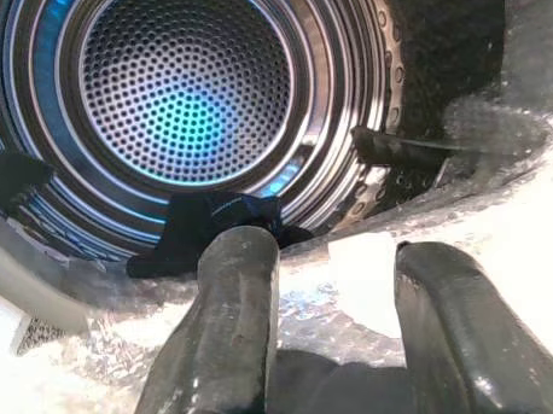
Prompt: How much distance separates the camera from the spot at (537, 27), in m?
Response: Seen from the camera, the spot at (537, 27) lies at a depth of 0.285 m.

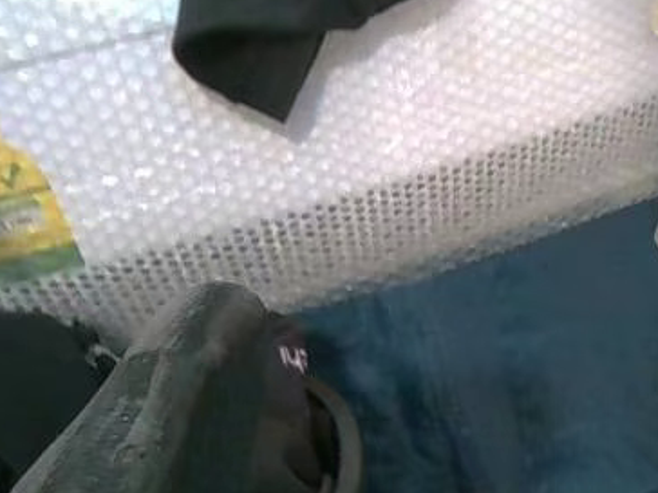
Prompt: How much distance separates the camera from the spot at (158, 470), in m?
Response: Seen from the camera, the spot at (158, 470) lies at a depth of 0.065 m.

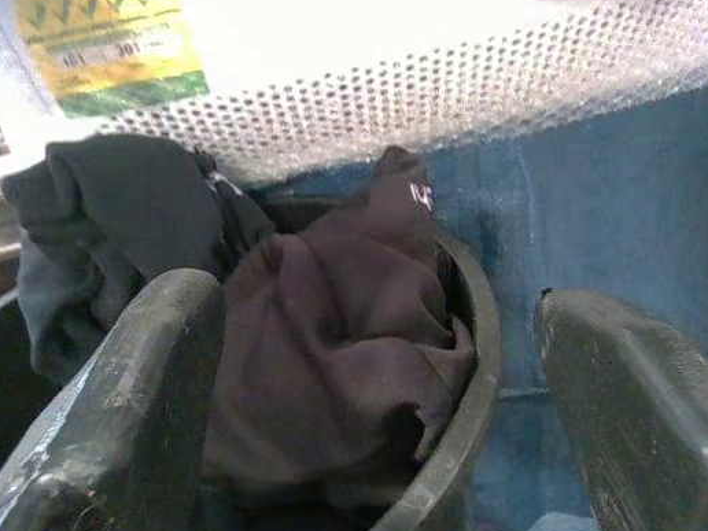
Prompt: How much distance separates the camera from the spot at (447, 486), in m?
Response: Seen from the camera, the spot at (447, 486) lies at a depth of 0.168 m.

